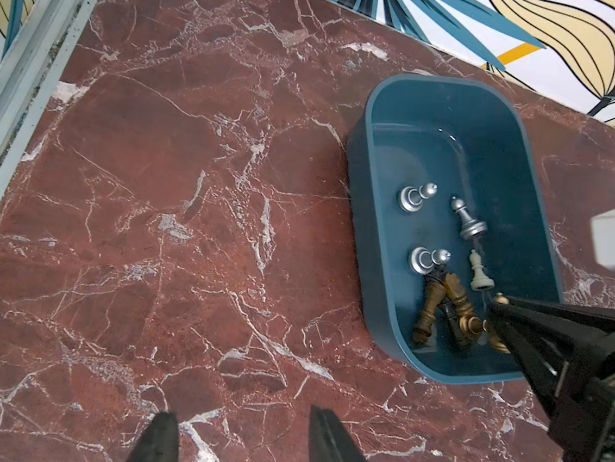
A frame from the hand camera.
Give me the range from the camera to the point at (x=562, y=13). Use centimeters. Looks like 43.4 centimetres.
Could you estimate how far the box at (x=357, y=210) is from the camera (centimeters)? It's about 34.9 centimetres away.
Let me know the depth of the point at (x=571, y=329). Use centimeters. 26.7 centimetres.
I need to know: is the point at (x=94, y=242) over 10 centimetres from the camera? yes
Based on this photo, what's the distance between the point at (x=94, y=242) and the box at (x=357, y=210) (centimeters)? roughly 23.3 centimetres
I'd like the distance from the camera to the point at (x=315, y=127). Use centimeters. It's 38.0 centimetres away.
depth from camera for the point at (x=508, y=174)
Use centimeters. I'd estimate 39.1 centimetres.
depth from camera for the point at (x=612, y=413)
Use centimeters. Estimated at 22.2 centimetres.
